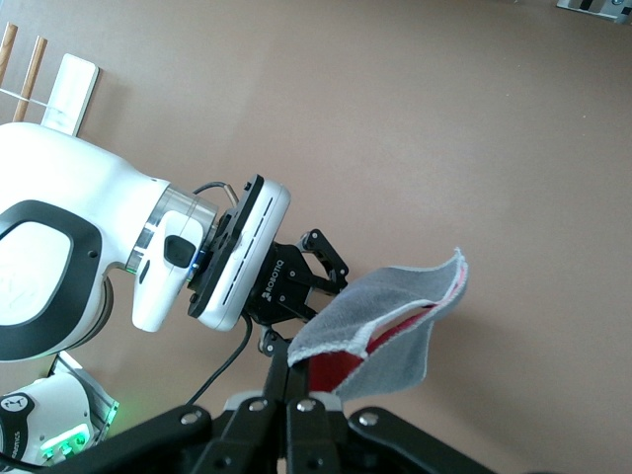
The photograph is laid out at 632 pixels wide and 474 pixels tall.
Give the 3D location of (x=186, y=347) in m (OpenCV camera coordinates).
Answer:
(-0.239, 0.196, 0.688)

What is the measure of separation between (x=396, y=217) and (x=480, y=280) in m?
0.14

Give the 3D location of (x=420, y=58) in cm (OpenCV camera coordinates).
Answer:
(15.0, -26.5, 56.0)

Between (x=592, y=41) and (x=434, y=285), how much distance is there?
49.5cm

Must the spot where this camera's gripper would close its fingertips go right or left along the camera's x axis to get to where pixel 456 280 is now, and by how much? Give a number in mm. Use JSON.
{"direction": "right", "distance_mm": 77}

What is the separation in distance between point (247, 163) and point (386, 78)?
266mm

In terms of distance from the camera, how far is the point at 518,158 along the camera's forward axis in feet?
1.66

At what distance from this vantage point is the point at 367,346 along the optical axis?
0.537 ft

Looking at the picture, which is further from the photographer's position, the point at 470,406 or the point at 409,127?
the point at 409,127

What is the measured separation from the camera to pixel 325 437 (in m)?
0.10

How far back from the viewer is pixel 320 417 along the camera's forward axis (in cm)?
11.2

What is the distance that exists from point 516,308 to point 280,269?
338mm

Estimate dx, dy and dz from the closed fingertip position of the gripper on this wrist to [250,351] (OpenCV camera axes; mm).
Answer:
(-103, 128, 474)

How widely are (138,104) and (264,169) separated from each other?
0.33 meters

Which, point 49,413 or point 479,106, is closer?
point 479,106

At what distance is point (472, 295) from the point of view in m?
0.52

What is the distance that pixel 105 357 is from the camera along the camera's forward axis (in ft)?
2.50

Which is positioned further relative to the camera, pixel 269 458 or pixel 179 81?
pixel 179 81

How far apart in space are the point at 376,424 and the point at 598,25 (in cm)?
59.7

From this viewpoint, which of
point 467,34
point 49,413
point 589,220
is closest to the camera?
point 589,220

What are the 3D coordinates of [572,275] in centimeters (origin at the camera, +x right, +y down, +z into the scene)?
(31.8, 4.6, 47.5)

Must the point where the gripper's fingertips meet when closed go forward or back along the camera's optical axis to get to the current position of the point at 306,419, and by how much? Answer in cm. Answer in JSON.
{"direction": "back", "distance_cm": 5.3}

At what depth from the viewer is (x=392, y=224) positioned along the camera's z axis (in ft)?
1.84

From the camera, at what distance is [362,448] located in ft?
0.34

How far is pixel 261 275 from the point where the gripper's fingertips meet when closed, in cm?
17.1

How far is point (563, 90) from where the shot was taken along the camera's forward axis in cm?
48.9

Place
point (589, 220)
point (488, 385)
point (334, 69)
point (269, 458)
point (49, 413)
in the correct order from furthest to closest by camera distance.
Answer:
point (49, 413) > point (334, 69) > point (488, 385) > point (589, 220) > point (269, 458)
